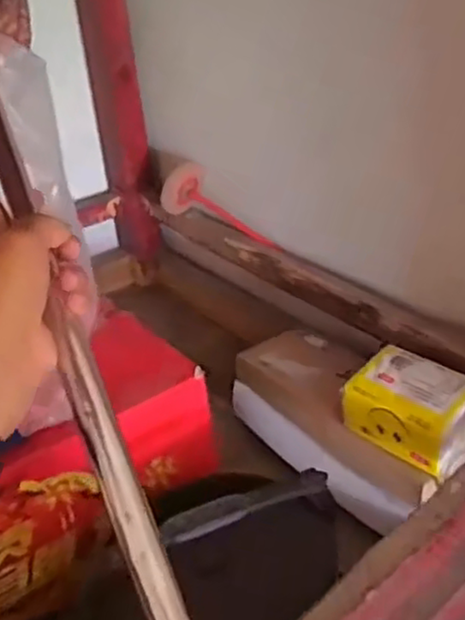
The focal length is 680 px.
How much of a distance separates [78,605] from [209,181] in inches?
25.55

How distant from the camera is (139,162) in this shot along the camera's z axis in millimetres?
1212

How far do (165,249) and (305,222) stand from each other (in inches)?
14.38

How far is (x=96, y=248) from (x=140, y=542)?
98.4 centimetres

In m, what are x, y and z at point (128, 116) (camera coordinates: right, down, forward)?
(-0.180, -0.337, 1.183)

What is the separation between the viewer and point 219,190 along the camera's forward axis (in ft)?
3.588

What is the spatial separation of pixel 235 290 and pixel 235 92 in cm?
31.1

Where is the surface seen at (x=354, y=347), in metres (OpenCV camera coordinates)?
(0.160, 0.048, 0.883)

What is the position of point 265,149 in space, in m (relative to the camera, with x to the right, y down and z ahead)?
(0.051, -0.247, 1.027)

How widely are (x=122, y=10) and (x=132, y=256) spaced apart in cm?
43.9

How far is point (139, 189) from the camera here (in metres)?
1.231

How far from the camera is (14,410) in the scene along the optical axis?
37.1 centimetres

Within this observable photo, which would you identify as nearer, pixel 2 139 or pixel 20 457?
pixel 2 139

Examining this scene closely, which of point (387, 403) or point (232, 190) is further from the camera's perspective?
point (232, 190)

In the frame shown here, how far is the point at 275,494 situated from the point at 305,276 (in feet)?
1.525

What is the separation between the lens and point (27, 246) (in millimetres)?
389

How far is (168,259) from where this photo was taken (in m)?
1.263

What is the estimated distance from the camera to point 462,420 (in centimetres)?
66.0

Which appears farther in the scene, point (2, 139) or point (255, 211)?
point (255, 211)

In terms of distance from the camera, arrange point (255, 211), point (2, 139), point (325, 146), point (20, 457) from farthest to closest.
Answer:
1. point (255, 211)
2. point (325, 146)
3. point (20, 457)
4. point (2, 139)

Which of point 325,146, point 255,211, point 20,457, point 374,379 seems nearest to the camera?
point 20,457

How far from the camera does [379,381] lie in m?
0.701

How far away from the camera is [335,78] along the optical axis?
91.5 cm
